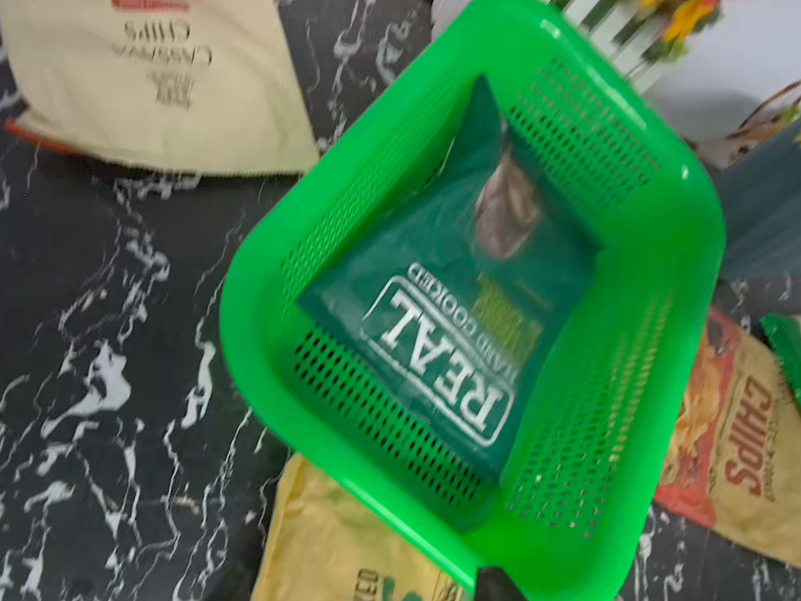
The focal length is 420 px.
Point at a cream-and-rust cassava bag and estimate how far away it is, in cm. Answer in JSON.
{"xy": [156, 77], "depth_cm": 29.3}
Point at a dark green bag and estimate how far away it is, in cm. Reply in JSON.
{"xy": [451, 295], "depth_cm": 31.5}
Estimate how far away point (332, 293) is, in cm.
28.5
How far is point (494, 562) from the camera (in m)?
0.246
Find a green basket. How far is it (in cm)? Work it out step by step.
Location: (554, 524)
Opposite edges: (336, 146), (663, 457)
Size in the image = √((663 - 336)² + (457 - 146)²) = 451 px
Actual size ≈ 27.1 cm
Distance from the camera = focal length · actual size / size in the image = 420 · 27.1 / 451 = 25.2 cm
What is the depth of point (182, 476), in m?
0.256
